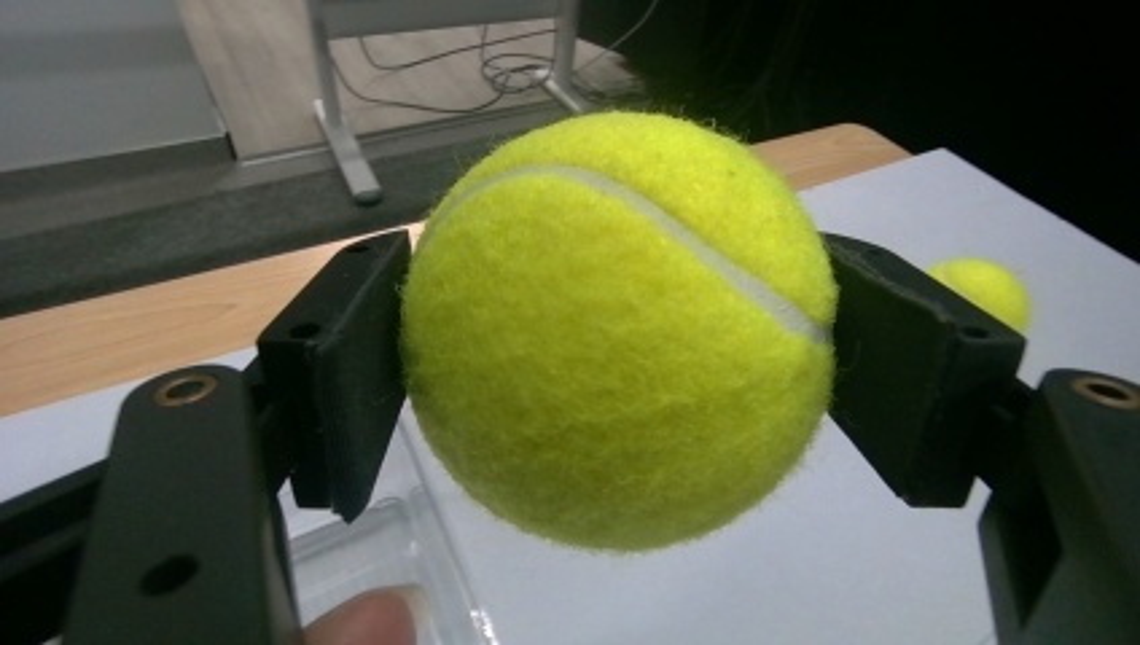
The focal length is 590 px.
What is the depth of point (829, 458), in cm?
31.6
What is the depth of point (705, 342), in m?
0.078
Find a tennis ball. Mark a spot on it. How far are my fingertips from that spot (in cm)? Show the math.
Where the fingertips would meet: at (595, 296), depth ~ 10.8 cm
Tennis ball: at (619, 329), depth ~ 7.8 cm
Ahead = object depth - fingertip depth = 7.8 - 10.8 = -3.0 cm
Right of the fingertips ~ 0.2 cm
Down from the fingertips ~ 0.6 cm
Straight-line distance = sqrt(ahead**2 + right**2 + down**2) = sqrt((-3.0)**2 + 0.2**2 + 0.6**2) = 3.1 cm
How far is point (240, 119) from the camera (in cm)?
175.6
